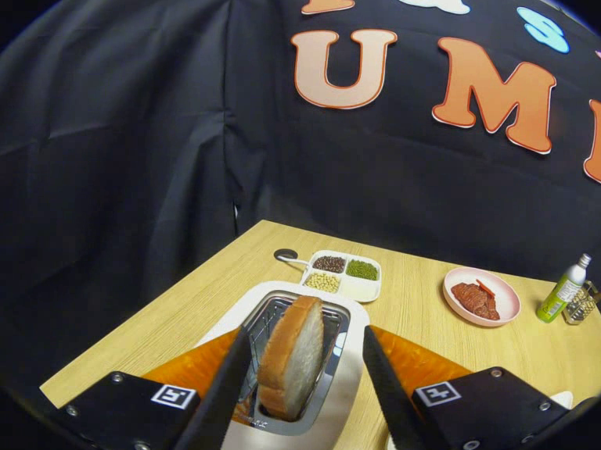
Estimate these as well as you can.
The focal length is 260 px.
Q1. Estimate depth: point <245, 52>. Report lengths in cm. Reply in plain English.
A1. Roughly 72.6 cm from the viewpoint.

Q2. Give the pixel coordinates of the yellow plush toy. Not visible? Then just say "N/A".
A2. N/A

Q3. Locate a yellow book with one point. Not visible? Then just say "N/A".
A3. N/A

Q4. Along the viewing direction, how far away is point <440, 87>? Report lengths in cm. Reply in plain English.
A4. 51.7 cm or so.

